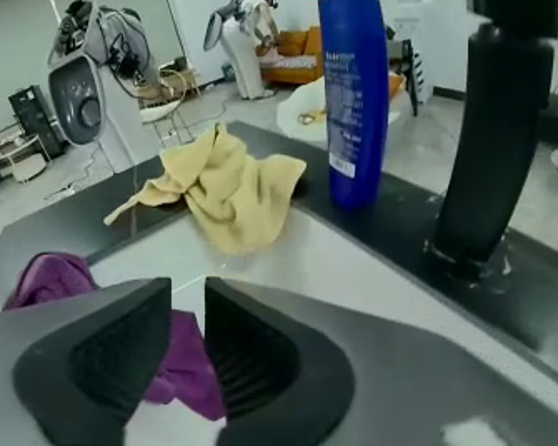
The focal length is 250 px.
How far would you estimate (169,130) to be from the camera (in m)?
2.546

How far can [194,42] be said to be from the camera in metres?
3.364

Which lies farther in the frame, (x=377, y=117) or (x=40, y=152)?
(x=40, y=152)

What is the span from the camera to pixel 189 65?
3547 millimetres

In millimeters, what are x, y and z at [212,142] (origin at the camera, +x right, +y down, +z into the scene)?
(-77, -96, 285)

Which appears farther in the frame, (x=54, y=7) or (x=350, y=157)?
(x=54, y=7)

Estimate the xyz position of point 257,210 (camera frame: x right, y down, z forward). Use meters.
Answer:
(-0.023, -0.013, 0.277)

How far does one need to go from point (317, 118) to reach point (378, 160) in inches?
67.66

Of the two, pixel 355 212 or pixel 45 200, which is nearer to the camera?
pixel 355 212

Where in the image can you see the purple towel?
[180,363]

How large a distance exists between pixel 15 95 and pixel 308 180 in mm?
3879

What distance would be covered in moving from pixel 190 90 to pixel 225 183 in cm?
421.6

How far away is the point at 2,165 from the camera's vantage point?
212.8 cm

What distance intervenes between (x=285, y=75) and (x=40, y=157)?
11.188ft

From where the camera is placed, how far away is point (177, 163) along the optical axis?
28.2 centimetres

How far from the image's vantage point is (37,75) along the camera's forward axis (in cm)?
211.7

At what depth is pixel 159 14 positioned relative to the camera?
2808mm

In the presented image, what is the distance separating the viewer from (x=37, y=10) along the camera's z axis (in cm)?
159.0
